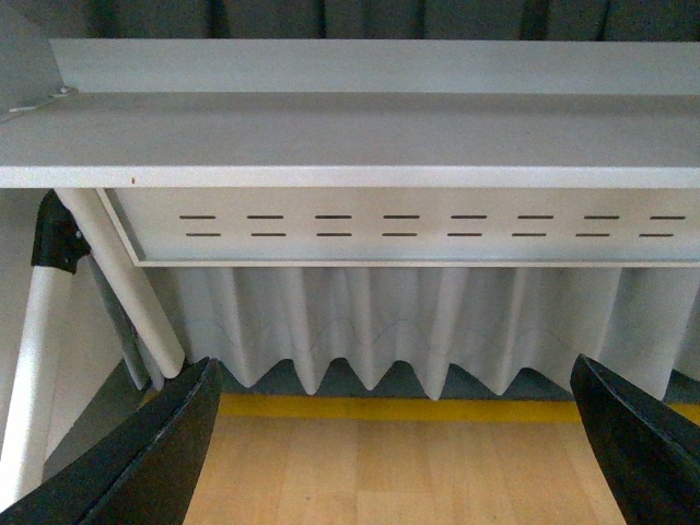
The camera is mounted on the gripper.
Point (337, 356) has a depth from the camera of 0.766 m.
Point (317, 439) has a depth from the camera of 0.754 m.
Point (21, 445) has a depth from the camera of 0.441 m.
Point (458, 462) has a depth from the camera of 0.716 m.
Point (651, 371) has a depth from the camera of 0.678 m.
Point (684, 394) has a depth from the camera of 0.746 m.
